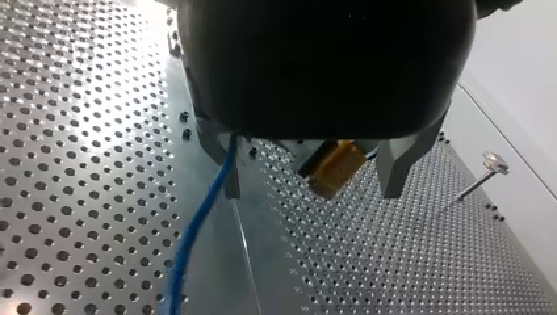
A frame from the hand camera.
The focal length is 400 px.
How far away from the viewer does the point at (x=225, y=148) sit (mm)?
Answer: 153 mm
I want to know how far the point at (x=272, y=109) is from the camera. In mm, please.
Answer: 83 mm
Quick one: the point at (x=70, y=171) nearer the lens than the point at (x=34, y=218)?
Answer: Nope
